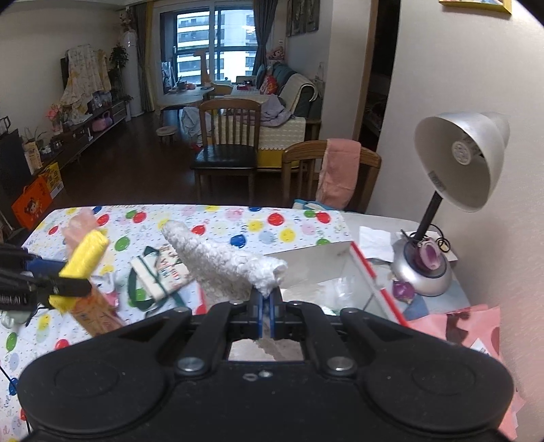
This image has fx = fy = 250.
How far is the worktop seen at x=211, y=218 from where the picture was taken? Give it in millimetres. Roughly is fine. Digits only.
642

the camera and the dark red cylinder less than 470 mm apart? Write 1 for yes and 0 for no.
can't see any dark red cylinder

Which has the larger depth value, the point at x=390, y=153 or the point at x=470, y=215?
point at x=390, y=153

